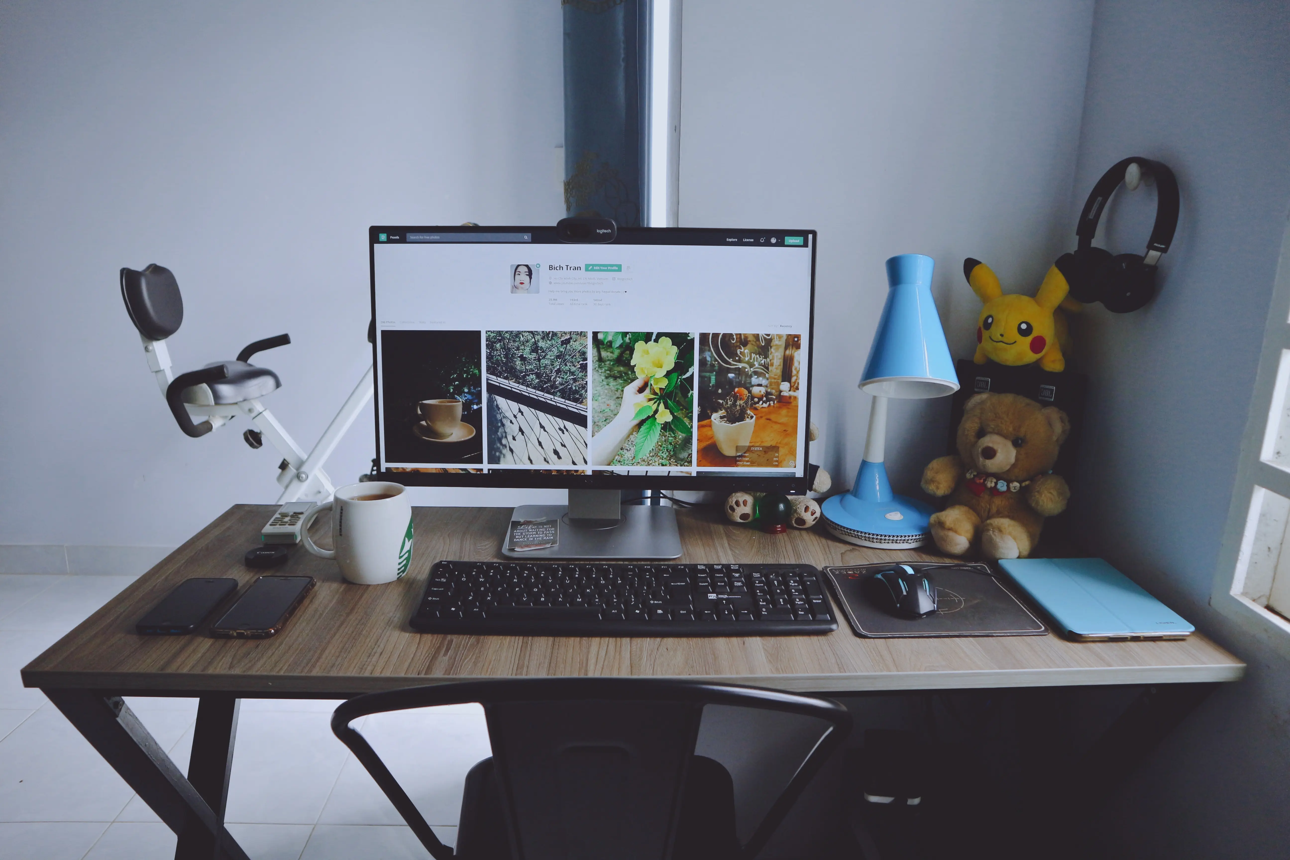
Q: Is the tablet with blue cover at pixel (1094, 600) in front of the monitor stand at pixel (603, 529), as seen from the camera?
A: yes
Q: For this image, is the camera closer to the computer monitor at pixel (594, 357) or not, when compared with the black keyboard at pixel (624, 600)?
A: no
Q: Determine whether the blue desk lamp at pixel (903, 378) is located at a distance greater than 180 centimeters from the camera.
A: no
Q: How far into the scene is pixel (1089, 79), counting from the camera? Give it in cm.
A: It's about 109.2 centimeters away.
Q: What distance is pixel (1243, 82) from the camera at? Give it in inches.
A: About 33.5 inches from the camera.
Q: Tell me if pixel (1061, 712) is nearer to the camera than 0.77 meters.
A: no
